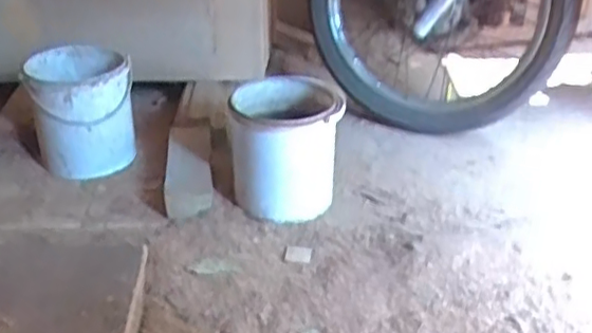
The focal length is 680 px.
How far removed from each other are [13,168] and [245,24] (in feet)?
1.68

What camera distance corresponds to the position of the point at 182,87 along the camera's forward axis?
1353mm

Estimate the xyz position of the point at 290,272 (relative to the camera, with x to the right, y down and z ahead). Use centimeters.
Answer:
(-0.9, 15.7, 100.5)

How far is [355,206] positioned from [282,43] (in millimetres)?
573

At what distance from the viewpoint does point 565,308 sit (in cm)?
91.9

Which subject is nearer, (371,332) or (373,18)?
(371,332)

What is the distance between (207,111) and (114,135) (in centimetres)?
17.8

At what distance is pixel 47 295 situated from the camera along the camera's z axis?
77.4 centimetres

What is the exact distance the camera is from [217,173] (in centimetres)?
121.5

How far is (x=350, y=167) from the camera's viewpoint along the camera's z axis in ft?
3.92

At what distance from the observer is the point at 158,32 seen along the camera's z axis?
4.143 feet

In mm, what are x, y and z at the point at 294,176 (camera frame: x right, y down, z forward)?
(-3, 15, 1066)

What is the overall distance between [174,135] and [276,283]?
1.127ft

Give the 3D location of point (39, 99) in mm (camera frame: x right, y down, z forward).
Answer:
(-412, -107, 1084)

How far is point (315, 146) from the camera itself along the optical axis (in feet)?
3.42

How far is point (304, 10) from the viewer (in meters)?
1.48

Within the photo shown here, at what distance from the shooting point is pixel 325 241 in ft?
3.49

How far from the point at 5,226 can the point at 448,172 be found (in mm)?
762

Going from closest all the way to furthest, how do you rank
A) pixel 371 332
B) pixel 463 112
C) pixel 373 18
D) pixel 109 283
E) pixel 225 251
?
pixel 109 283 → pixel 371 332 → pixel 225 251 → pixel 463 112 → pixel 373 18

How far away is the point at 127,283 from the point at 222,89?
65.2 cm

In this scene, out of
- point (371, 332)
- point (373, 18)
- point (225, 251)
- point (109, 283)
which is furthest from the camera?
point (373, 18)

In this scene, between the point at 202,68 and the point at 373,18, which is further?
the point at 373,18
